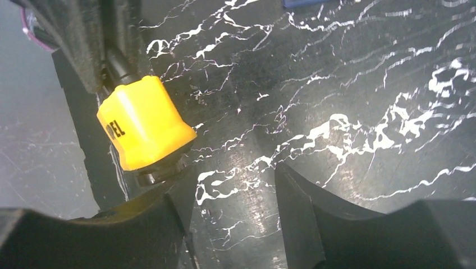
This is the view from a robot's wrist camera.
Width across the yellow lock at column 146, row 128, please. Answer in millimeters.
33 millimeters

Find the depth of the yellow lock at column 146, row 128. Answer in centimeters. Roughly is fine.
10 centimeters

